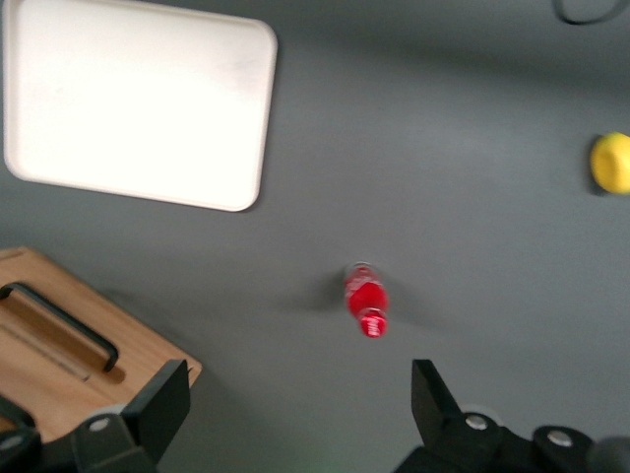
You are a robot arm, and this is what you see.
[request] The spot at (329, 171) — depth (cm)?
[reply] The depth of the spot at (329, 171) is 57.5 centimetres.
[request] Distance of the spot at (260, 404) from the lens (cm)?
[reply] Seen from the camera, the spot at (260, 404) lies at a depth of 64.5 centimetres.
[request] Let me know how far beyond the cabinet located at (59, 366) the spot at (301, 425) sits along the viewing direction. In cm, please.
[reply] In this image, the spot at (301, 425) is behind the cabinet located at (59, 366) by roughly 19.1 centimetres.
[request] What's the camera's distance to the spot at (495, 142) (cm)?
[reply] In this image, the depth of the spot at (495, 142) is roughly 56.3 centimetres.
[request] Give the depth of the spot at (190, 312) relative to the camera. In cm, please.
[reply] From the viewpoint of this photo, the spot at (190, 312) is 62.0 centimetres away.
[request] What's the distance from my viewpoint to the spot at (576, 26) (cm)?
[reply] The camera is separated from the spot at (576, 26) by 53.4 centimetres.
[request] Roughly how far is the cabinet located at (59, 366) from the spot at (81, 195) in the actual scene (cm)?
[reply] Measured in 3D, the distance from the cabinet located at (59, 366) to the spot at (81, 195) is 26.4 centimetres.
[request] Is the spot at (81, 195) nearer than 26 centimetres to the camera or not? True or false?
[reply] False
